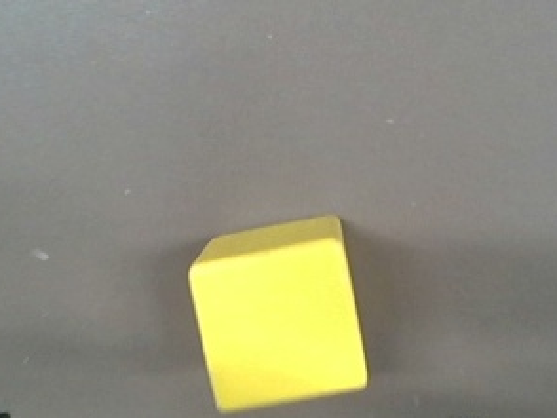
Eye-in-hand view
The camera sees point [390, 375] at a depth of 28 cm.
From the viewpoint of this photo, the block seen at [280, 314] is 23 cm away.
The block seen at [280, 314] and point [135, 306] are 8 cm apart.
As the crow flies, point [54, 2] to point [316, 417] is 19 cm.
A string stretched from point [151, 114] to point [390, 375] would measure 13 cm.
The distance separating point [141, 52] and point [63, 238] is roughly 8 cm.
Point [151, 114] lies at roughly 27 cm from the camera.
